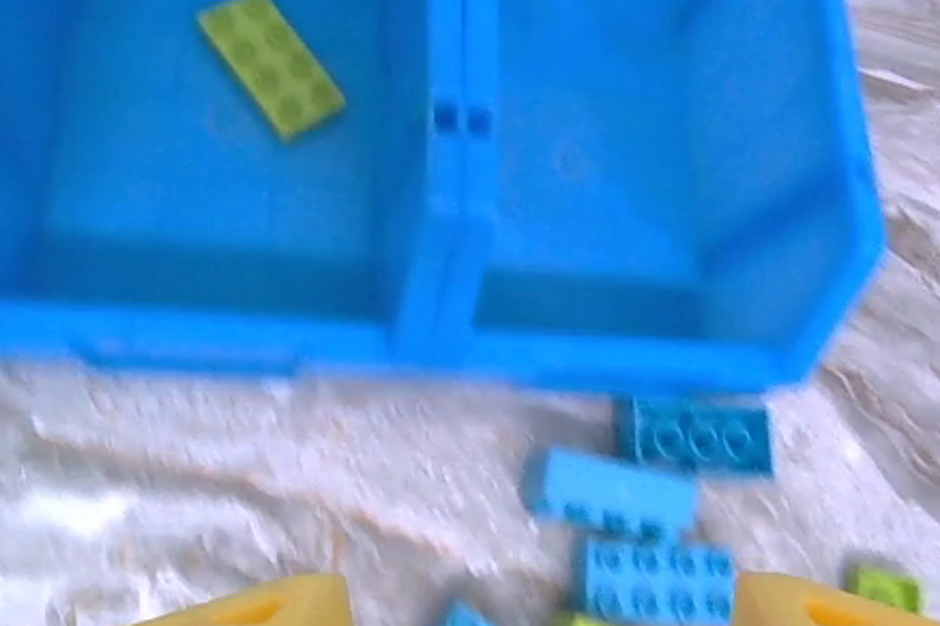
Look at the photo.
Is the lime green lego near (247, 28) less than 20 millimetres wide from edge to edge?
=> nope
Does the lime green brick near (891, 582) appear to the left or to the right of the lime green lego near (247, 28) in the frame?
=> right
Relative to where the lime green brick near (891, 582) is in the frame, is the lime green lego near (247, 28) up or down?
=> up
